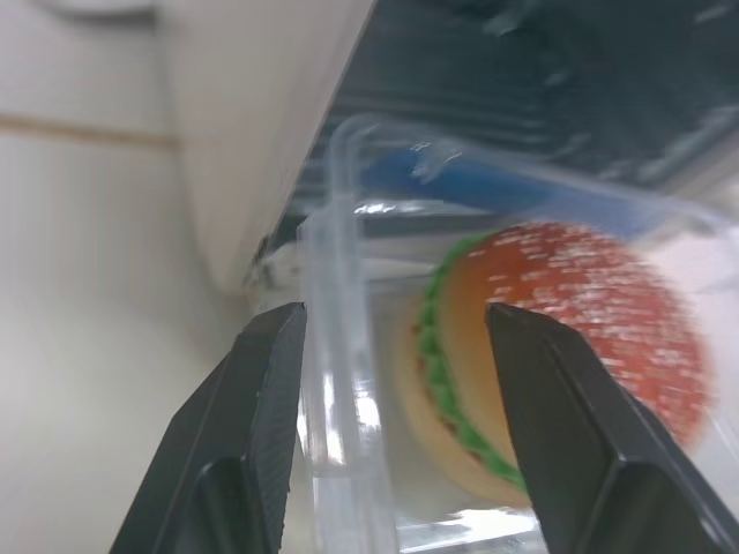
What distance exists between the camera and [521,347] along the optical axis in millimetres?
83

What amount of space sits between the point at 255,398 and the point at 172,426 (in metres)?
0.012

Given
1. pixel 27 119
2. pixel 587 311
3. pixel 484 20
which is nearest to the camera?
pixel 587 311

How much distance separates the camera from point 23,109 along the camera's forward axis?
188 mm

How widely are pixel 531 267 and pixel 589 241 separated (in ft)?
0.124

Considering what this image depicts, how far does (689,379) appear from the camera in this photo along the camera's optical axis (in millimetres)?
141

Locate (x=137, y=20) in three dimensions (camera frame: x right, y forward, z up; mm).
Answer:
(-116, 224, 129)

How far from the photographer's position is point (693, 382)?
0.141 metres

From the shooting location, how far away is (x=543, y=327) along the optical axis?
80mm

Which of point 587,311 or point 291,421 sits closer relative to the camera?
point 291,421

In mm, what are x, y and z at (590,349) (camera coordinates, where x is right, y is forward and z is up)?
(36, 75, -12)

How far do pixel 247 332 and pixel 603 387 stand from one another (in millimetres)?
57

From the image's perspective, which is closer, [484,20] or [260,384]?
[260,384]

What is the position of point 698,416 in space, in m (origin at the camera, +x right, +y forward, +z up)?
(0.103, 0.140, -0.043)

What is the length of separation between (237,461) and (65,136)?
7.50 inches

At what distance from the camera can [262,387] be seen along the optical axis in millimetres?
67

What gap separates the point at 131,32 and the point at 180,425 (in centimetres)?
22.9

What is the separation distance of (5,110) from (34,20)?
0.053 m

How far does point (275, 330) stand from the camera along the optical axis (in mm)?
79

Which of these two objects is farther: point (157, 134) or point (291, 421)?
point (157, 134)

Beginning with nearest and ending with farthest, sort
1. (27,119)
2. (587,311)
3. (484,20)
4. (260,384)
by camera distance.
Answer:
(260,384) < (587,311) < (27,119) < (484,20)

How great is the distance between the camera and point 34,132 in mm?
186

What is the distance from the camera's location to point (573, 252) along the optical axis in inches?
5.81
